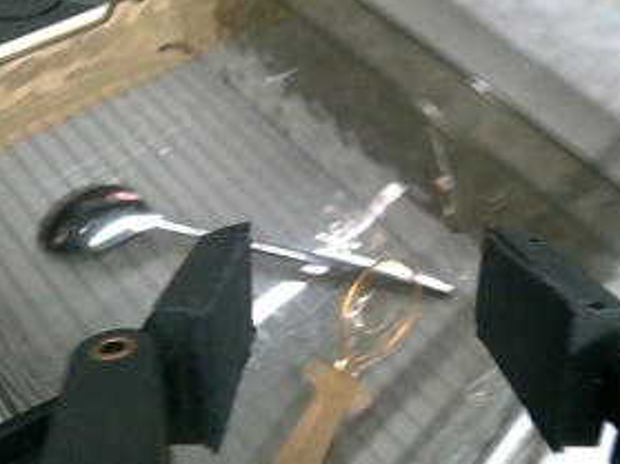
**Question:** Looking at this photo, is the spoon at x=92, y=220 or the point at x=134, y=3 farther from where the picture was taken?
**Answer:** The point at x=134, y=3 is more distant.

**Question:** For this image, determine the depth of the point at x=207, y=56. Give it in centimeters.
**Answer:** That's 27.7 cm.

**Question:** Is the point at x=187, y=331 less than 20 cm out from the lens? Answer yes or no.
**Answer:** yes

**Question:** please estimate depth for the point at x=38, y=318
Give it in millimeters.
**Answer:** It's 195 mm away.

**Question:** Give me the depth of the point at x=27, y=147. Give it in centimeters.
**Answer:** Around 23.8 cm.

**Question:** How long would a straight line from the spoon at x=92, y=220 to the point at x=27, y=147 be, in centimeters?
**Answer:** They're about 6.7 cm apart.

